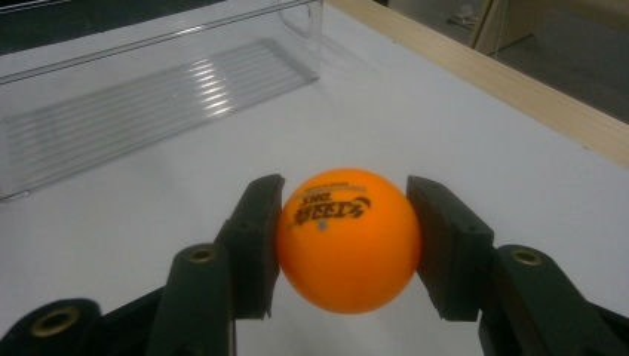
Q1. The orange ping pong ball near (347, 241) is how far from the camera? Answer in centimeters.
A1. 7.2 cm

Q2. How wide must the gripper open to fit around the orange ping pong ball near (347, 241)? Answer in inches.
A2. 1.4 in

